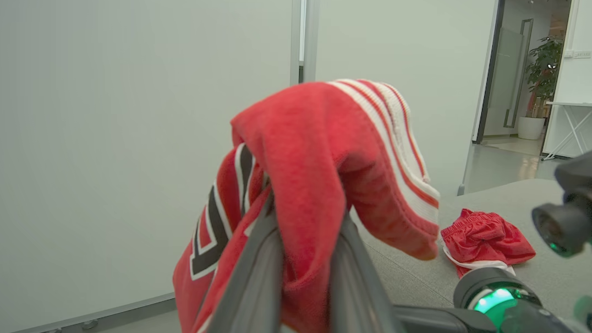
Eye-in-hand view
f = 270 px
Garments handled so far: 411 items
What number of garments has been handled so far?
411 items
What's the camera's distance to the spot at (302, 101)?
Around 3 in
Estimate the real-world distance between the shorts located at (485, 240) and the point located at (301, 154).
Around 21 in
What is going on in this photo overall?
A gripper is holding up a piece of fabric with white stripes and a black-and-white design in front of a pale wall. Another bundle of fabric lies on a grey surface to the right, near a dark robotic part with a green light. A doorway in the background shows a potted plant.
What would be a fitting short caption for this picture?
Robot gripper lifting a red garment
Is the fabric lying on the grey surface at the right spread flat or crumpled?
It is crumpled in a heap.
